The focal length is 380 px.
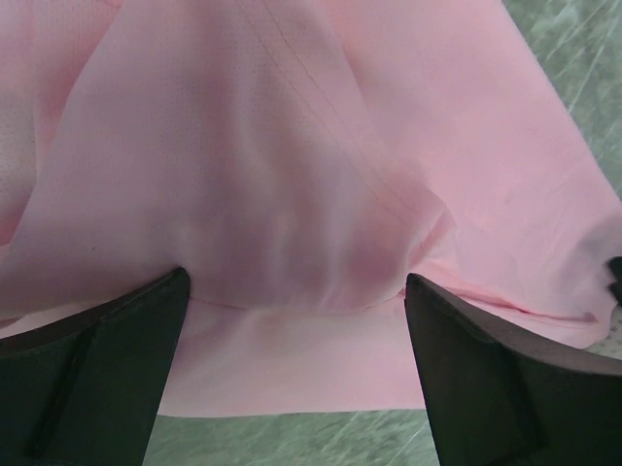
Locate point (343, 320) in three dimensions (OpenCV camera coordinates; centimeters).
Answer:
(1.8, 4.5, 20.1)

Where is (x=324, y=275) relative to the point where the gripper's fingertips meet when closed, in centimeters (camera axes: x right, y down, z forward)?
(1.3, 0.1, 2.7)

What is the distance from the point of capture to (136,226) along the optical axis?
130 mm

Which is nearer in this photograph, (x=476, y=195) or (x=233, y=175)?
(x=233, y=175)

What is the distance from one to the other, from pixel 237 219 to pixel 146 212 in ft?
0.11

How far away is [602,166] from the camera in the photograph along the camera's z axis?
0.935 feet

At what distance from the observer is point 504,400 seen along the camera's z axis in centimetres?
7.2

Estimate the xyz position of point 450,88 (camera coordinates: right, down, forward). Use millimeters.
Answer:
(66, -69, 178)

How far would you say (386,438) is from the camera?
0.31m

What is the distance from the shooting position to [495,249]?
26.2cm

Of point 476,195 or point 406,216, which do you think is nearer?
point 406,216

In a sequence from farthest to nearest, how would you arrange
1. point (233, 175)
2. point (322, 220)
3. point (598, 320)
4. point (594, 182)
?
point (598, 320), point (594, 182), point (322, 220), point (233, 175)

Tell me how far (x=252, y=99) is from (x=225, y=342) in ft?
0.33

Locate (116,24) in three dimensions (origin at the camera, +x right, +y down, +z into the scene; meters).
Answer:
(-0.055, -0.060, 0.107)

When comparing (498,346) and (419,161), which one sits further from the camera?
(419,161)

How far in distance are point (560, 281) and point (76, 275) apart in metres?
0.38

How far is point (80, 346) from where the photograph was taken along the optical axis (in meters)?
0.08

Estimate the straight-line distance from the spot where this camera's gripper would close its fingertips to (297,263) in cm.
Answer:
1.9

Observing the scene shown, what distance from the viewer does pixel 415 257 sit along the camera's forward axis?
206 mm

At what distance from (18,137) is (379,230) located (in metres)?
0.14

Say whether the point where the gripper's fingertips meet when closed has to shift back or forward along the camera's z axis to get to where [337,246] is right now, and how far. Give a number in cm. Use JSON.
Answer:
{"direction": "forward", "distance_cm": 2.6}

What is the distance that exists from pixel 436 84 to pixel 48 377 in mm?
176

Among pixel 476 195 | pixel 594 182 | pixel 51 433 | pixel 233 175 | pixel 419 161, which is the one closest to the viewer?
pixel 51 433

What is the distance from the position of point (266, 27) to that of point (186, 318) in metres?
0.12

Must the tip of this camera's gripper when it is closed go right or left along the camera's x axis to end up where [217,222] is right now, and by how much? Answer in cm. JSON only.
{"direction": "left", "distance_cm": 2.9}

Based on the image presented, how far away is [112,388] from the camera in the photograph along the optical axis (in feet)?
0.31

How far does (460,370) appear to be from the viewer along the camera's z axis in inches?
3.68
